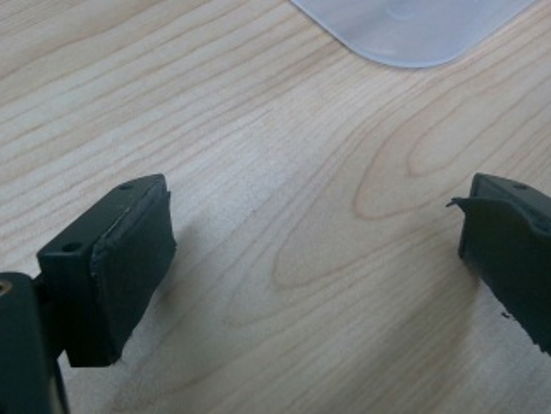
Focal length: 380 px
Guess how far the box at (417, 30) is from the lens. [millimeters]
133
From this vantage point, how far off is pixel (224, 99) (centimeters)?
12.5
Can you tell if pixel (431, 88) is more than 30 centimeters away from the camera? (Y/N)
N
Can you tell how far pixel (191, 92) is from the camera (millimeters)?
126
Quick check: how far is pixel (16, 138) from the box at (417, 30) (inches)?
5.6
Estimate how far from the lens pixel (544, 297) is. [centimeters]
6.7
